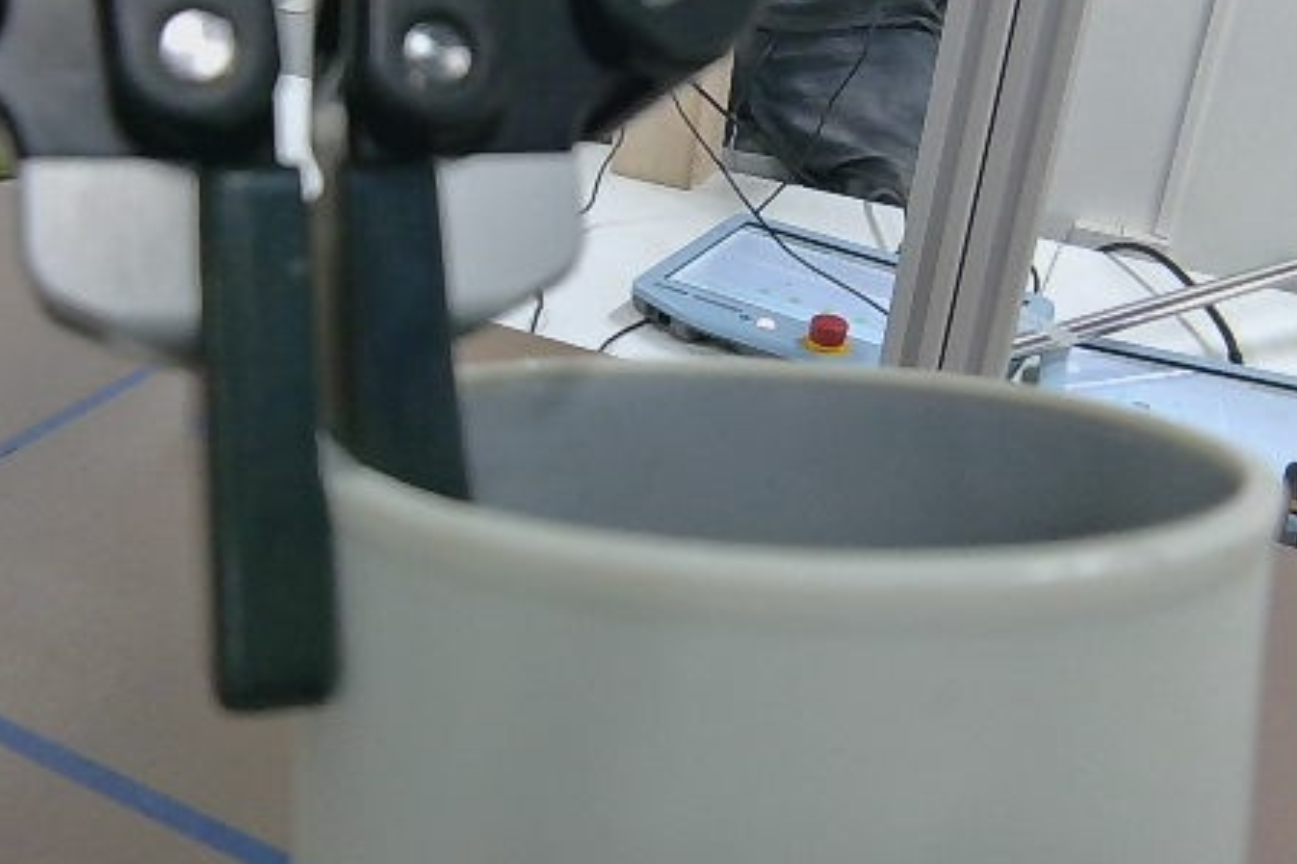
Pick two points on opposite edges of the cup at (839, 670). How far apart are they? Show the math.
Physical size ≈ 7.5 cm
Edge pixels: (345, 670), (1260, 670)
Size in the image = 1260 - 345 = 915 px
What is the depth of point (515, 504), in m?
0.169
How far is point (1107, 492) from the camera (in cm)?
15.1
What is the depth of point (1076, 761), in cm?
9.5
